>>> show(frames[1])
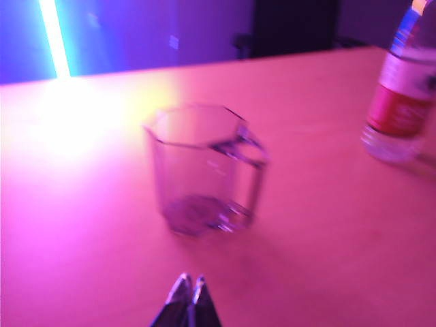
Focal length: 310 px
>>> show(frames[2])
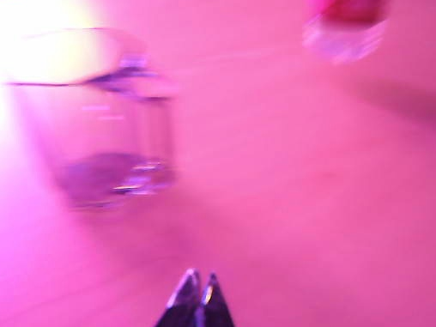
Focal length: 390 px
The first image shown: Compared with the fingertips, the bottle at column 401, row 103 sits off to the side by 20.7 cm right.
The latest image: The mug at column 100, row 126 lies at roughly 22.8 cm from the camera.
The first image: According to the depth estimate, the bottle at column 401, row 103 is 35.1 cm from the camera.
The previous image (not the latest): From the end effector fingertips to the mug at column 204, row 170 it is 14.8 cm.
